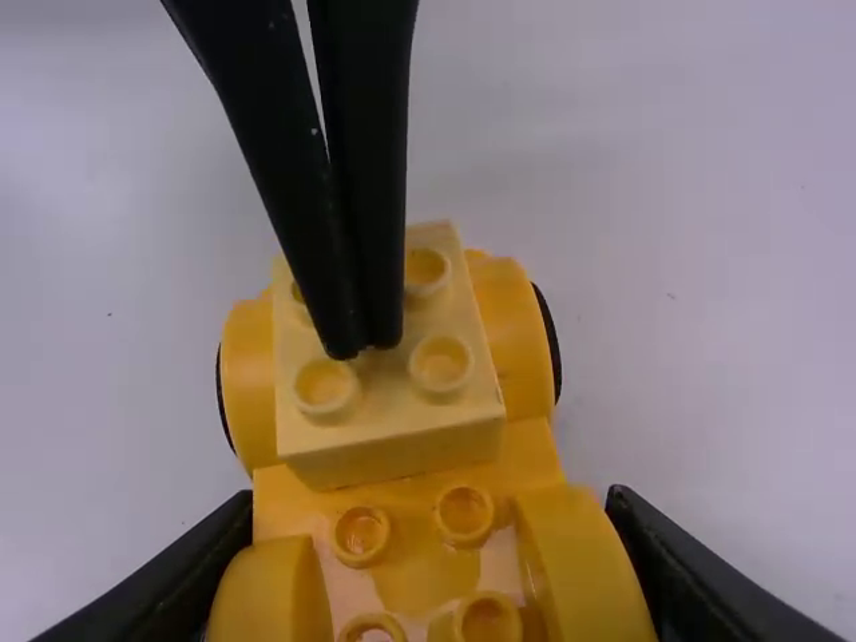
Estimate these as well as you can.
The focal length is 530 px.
Q: Is the fingertip distance to the block near (x=415, y=408) shorter than 2cm?
A: No
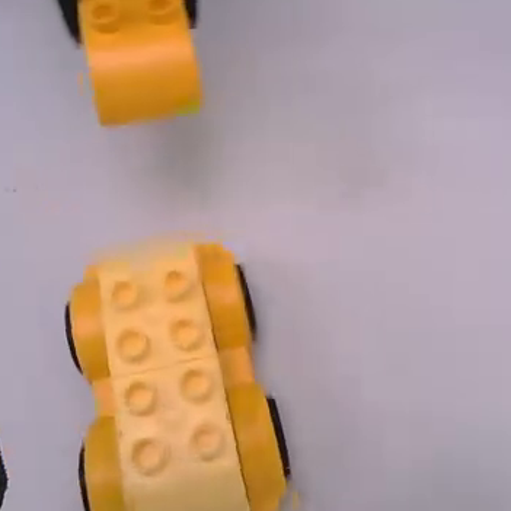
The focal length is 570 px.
Q: Is the fingertip distance to the block near (x=139, y=45) shorter than 6cm?
A: No
